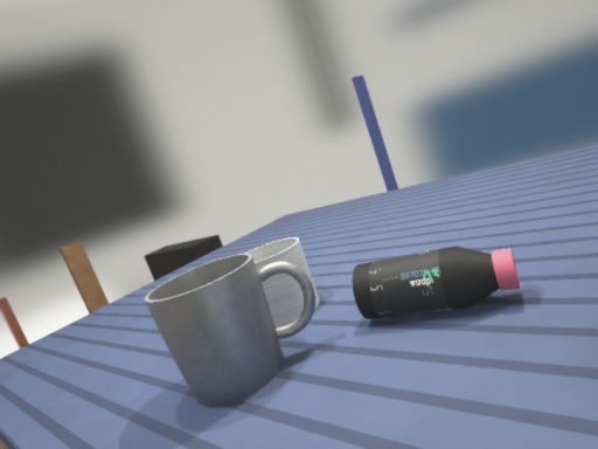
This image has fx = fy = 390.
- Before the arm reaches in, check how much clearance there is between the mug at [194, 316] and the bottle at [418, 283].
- 32 millimeters
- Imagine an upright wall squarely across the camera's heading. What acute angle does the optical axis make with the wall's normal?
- 9 degrees
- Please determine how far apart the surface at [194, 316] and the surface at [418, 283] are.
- 170 millimeters
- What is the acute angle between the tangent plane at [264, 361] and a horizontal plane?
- 85 degrees
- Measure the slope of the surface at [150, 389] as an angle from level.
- 0 degrees
